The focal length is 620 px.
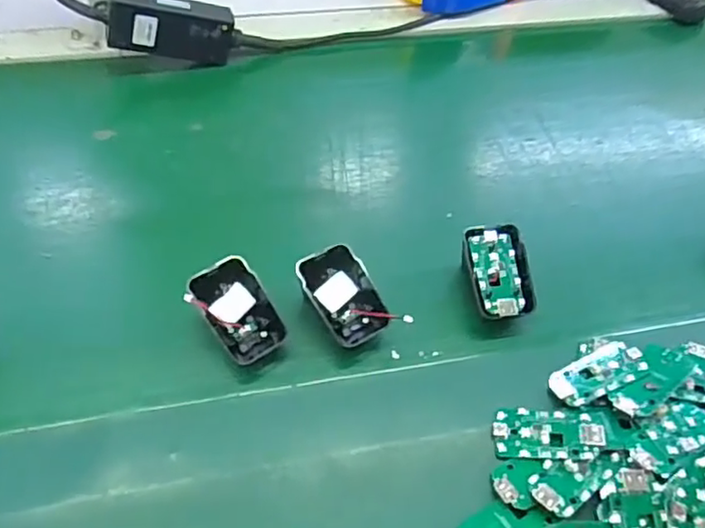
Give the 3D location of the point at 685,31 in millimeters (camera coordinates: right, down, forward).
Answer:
(418, -293, 774)

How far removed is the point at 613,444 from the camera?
1.251 ft

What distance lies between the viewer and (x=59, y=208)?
0.516 meters

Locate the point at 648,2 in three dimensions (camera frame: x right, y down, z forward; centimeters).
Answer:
(35.9, -31.7, 74.8)

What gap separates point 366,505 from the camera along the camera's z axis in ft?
1.187

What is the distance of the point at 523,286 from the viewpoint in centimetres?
44.7

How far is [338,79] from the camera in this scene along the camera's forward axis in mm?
738

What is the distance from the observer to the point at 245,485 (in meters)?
0.365

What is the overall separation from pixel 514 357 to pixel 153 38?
44.2 cm

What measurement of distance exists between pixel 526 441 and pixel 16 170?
483 millimetres

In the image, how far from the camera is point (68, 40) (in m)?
0.639

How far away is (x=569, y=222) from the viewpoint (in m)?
0.556

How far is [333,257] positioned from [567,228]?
24.0cm

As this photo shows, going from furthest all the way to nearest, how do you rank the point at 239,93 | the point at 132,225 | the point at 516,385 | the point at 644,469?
1. the point at 239,93
2. the point at 132,225
3. the point at 516,385
4. the point at 644,469

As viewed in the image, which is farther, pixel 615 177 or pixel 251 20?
pixel 251 20

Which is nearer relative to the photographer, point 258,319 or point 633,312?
point 258,319

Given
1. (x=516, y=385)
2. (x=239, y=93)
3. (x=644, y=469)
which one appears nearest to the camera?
(x=644, y=469)

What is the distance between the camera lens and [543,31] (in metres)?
0.770

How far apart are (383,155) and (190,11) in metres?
0.233

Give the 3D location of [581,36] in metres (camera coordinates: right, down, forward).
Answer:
(0.291, -0.288, 0.782)

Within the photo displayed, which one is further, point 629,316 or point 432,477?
point 629,316

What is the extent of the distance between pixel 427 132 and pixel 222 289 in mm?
467

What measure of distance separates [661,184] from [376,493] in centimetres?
38.0
